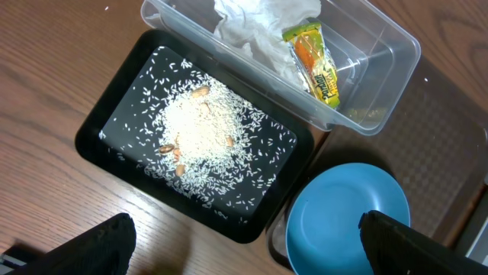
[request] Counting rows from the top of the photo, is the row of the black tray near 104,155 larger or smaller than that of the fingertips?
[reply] Smaller.
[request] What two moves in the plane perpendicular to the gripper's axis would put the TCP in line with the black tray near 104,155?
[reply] Left by 19.2 centimeters and down by 9.6 centimeters.
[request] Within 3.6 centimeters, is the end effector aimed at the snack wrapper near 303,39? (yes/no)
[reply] No.
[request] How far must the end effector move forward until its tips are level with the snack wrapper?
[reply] Roughly 28.3 centimeters.
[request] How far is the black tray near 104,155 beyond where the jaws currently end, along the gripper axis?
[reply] Roughly 21.9 centimeters.
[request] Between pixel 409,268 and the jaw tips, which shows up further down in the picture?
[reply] Pixel 409,268.
